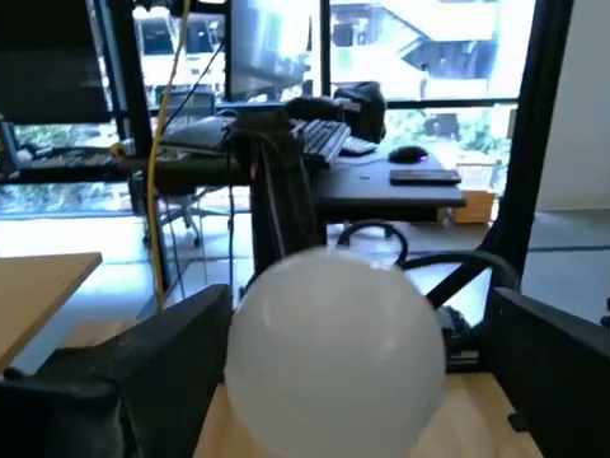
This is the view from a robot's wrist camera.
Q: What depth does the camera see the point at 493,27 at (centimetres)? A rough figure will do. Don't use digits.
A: two hundred sixty-three centimetres
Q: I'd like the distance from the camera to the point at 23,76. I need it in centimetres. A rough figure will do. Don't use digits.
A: two hundred sixty-one centimetres
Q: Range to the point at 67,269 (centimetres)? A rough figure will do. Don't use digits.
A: ninety-one centimetres
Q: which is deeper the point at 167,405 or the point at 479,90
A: the point at 479,90
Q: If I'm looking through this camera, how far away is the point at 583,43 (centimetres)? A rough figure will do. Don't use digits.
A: two hundred fifty-six centimetres
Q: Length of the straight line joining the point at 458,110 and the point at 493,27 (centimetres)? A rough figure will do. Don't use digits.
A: fifty-five centimetres
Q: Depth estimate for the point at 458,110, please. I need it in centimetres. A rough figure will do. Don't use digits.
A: two hundred seventy-six centimetres
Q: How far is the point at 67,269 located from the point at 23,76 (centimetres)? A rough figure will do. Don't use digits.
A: two hundred thirty-six centimetres
